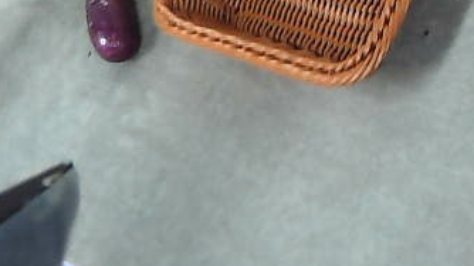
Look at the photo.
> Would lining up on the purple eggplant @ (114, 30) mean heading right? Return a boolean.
False
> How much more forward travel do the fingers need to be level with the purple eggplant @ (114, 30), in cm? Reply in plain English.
The along-axis distance from the fingertips to the purple eggplant @ (114, 30) works out to 38.2cm.
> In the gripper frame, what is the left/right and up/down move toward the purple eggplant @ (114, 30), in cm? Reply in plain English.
To center the purple eggplant @ (114, 30) on the tool axis, the gripper moves 16.2cm left and 9.8cm down.
